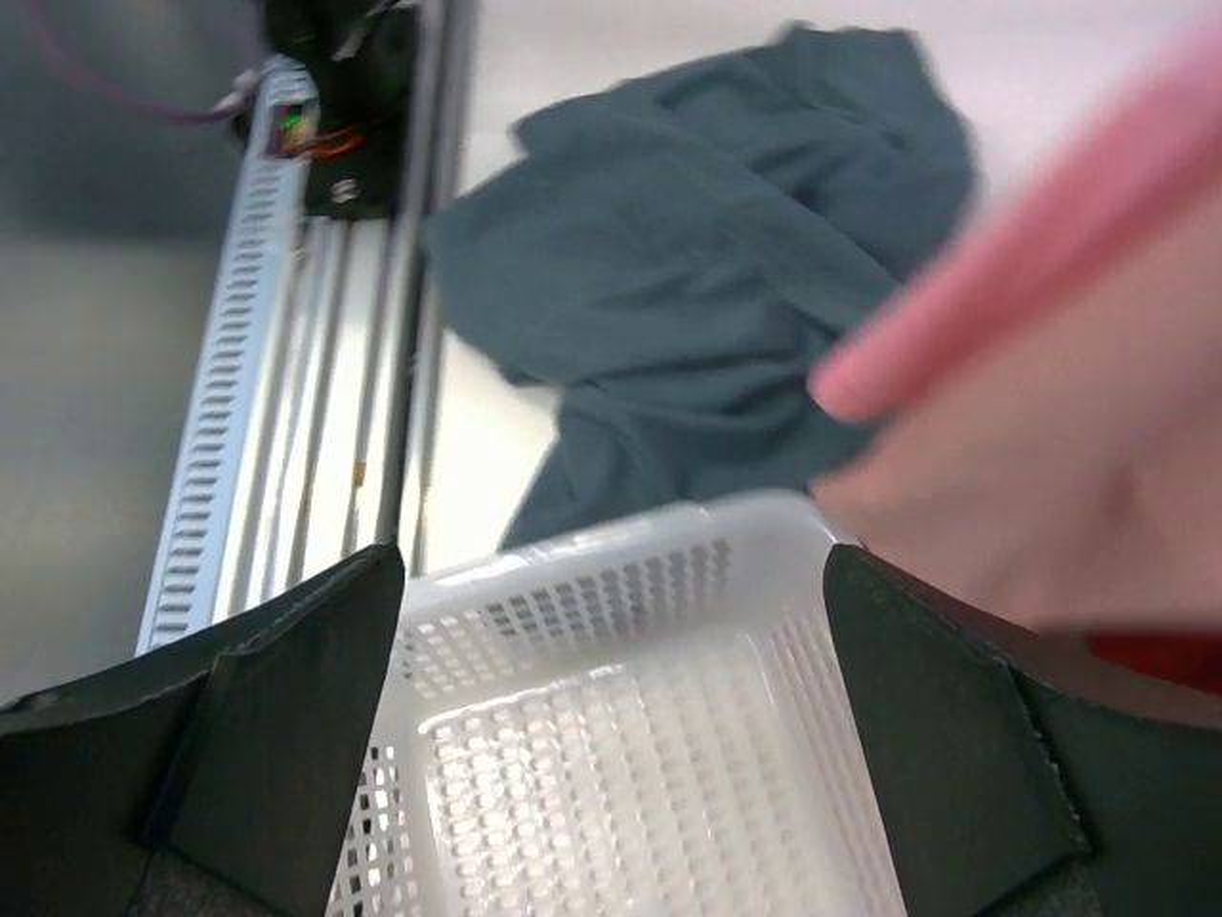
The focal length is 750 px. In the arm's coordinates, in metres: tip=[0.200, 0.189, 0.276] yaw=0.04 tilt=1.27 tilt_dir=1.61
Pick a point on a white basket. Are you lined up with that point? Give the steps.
White basket: pixel (617, 734)
Where the gripper would land, going straight down: (624, 699)
Offset right in the image ≈ -0.005 m
Offset up in the image ≈ -0.017 m
Image right, in the arm's axes = (cos(yaw), sin(yaw)) = (cos(0.04), sin(0.04)) = (0.999, 0.040)
Image up, in the arm's axes = (-sin(yaw), cos(yaw)) = (-0.040, 0.999)
Move = offset right × image right + offset up × image up = -0.005 × (0.999, 0.040) + (-0.017) × (-0.040, 0.999) = (-0.004, -0.017) m
Target = tip + move = (0.200, 0.189) + (-0.004, -0.017) = (0.196, 0.172) m
Distance to move = √((-0.004)² + (-0.017)²) = 0.017 m
Lined up (within 0.02 m)? 0.017 < 0.02, so yes
